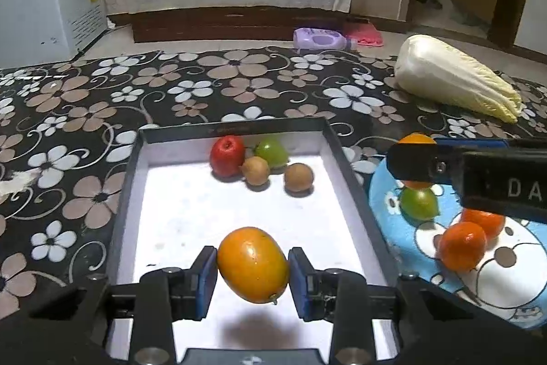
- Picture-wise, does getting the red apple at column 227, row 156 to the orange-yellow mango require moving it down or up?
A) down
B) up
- A) down
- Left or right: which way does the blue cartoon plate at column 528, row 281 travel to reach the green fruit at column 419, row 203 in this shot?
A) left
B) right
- A) left
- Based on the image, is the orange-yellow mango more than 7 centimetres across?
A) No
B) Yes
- A) No
